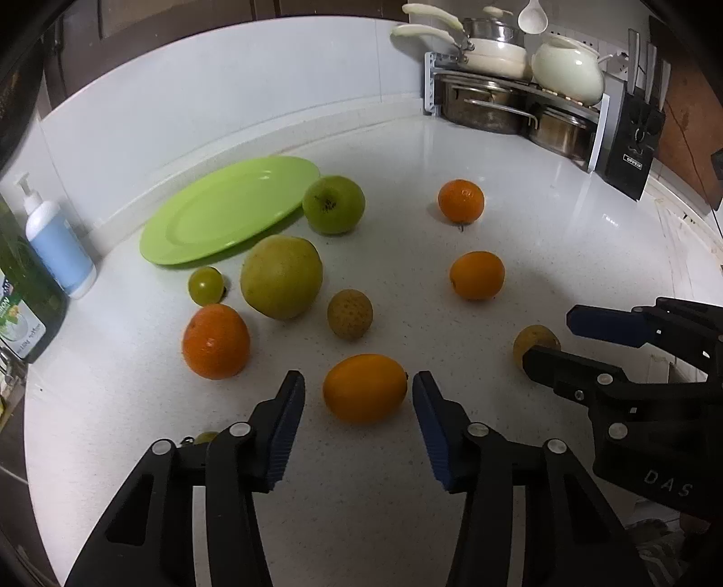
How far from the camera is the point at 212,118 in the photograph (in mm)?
292

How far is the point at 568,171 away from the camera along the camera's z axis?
33.0cm

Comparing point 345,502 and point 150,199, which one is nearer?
point 345,502

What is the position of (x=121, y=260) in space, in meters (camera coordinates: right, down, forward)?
(-0.299, -0.059, 0.252)

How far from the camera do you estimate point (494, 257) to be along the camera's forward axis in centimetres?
15.6

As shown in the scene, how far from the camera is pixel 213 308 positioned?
138 mm

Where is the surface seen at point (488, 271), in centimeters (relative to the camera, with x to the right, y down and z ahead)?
(7.7, -2.1, 15.1)

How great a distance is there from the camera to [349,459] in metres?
0.12

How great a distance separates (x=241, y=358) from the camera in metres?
0.14

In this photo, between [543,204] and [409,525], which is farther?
[543,204]

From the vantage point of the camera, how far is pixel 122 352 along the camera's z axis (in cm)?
16.2

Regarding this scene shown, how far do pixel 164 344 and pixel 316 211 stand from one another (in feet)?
0.50

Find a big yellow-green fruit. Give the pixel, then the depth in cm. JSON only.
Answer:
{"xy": [281, 276], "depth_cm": 14.3}

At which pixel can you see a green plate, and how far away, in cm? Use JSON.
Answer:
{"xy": [217, 212], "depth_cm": 27.1}

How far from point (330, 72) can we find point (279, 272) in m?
0.45

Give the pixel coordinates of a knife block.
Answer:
(635, 140)

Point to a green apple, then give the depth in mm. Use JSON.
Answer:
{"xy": [334, 204], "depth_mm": 197}

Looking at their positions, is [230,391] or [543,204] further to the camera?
[543,204]

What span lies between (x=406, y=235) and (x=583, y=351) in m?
0.16

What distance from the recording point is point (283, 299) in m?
0.15

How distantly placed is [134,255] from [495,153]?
533 millimetres

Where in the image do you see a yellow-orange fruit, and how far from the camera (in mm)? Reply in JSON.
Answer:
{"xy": [365, 397], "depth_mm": 110}
